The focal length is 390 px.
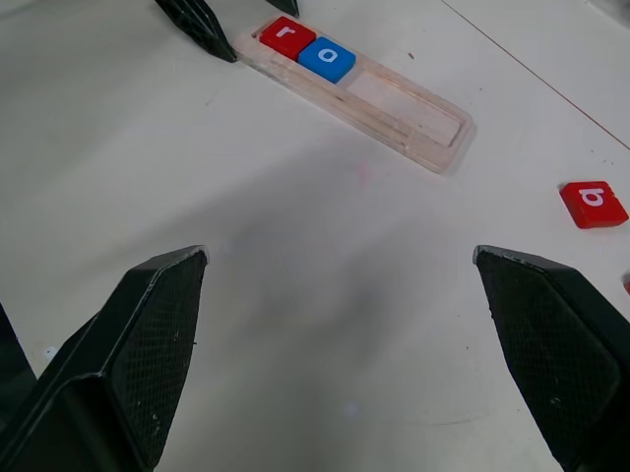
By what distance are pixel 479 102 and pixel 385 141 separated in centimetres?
9.2

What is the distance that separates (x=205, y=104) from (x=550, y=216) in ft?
0.771

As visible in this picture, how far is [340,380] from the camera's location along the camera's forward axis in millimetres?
179

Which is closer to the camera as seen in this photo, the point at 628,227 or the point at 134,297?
the point at 134,297

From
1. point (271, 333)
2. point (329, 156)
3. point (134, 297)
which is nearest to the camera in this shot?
point (134, 297)

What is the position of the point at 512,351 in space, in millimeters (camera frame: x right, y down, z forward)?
(45, 26, 85)

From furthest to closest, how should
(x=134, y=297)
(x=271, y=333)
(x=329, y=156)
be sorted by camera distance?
(x=329, y=156) → (x=271, y=333) → (x=134, y=297)

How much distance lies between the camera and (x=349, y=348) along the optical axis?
0.187 m

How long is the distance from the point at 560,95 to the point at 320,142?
21.1 centimetres

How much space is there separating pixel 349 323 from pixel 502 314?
0.359 ft

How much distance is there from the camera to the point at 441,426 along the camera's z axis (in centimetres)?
17.5

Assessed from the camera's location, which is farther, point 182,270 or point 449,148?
point 449,148

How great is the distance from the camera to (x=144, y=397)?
65mm

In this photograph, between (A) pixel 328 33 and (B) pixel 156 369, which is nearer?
(B) pixel 156 369

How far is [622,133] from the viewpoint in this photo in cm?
29.8

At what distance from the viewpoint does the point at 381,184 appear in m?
0.241

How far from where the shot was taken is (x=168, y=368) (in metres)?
0.075

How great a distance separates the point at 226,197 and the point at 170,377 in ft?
0.494

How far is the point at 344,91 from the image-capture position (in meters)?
0.270

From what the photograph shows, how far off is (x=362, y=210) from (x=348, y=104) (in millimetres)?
84

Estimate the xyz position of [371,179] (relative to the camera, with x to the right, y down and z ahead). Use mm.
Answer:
(38, -35, 242)

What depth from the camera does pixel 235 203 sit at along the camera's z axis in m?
0.216

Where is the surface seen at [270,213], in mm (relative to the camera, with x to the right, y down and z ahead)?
(-22, -12, 217)
